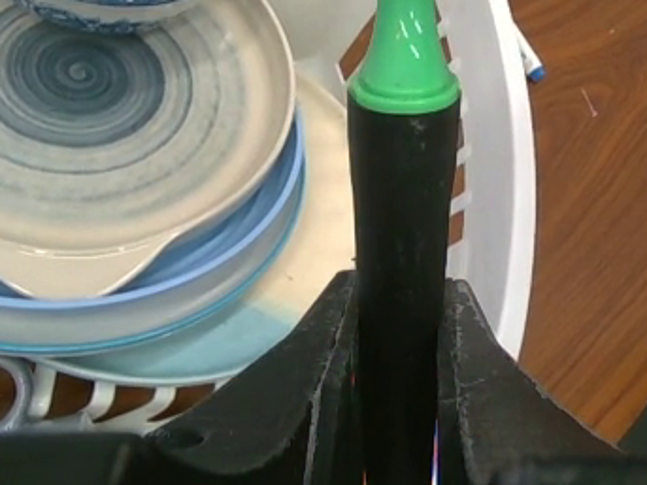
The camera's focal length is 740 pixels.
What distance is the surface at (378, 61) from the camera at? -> 100 millimeters
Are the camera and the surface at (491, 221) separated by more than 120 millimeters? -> Yes
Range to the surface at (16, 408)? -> 300 millimeters
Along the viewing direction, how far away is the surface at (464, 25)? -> 322 millimeters
